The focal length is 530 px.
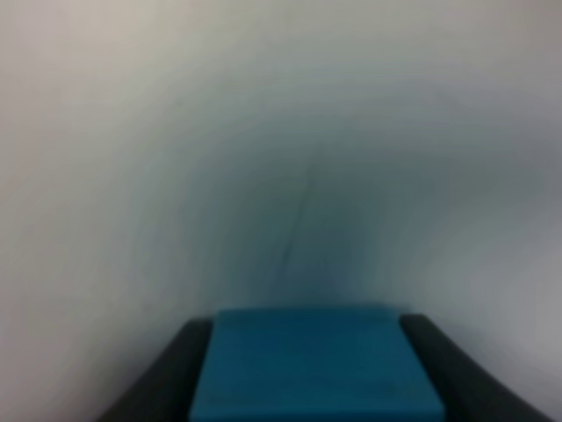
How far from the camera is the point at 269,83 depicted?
11.8cm

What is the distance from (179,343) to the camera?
0.389 feet

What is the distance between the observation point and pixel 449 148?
0.127 m

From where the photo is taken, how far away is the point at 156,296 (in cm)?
12.5

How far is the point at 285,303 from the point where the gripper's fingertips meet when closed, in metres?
0.013

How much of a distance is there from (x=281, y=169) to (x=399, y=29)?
40mm

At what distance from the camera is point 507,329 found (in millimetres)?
106

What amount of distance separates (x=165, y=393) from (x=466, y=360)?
0.062 metres

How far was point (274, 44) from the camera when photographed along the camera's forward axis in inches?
4.58

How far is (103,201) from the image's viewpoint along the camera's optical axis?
0.390 feet

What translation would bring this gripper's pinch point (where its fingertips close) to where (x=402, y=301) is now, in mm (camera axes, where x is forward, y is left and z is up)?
(14, -27, 8)

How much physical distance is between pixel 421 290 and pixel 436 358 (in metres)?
0.026

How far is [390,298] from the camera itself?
133mm

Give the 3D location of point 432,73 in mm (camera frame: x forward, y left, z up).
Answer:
(122, -34, 31)

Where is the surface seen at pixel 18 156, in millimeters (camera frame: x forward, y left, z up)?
(115, 56, 12)

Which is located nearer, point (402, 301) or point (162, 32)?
point (162, 32)

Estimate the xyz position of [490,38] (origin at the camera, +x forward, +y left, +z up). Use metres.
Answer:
(0.123, -0.047, 0.039)

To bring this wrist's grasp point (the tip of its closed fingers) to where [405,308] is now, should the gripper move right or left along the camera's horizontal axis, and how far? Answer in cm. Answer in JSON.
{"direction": "right", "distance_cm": 2.8}

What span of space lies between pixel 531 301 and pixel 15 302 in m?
0.126

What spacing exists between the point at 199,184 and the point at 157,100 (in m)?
0.020

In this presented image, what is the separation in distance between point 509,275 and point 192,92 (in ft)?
0.297

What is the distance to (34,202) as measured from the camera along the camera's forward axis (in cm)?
11.7
